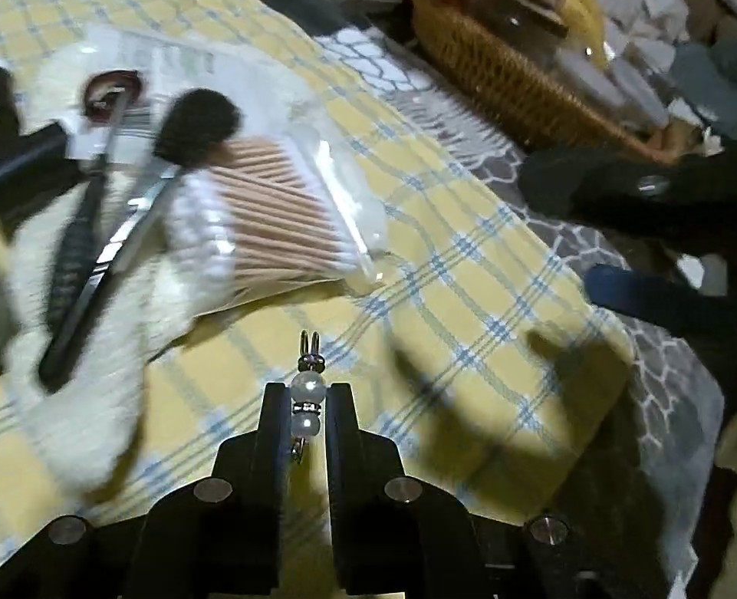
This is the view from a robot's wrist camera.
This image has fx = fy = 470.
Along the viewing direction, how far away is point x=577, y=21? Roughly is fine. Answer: Point x=577, y=21 sits about 440 millimeters away.
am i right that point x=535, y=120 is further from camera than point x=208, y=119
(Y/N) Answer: Y
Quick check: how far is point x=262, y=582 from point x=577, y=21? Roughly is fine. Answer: 583 millimeters or so.
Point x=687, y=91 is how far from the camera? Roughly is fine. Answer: Close to 881 millimeters.
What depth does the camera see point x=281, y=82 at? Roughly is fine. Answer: Depth: 257 millimeters.
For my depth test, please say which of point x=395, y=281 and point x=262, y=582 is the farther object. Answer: I'd go with point x=395, y=281.
